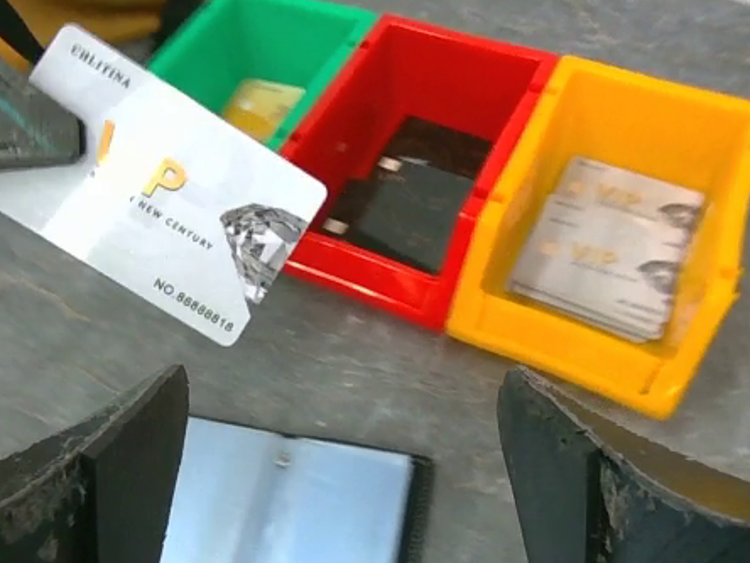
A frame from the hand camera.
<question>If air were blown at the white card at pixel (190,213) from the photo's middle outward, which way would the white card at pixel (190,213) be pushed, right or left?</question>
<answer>left</answer>
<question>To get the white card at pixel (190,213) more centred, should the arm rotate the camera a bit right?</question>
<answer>no</answer>
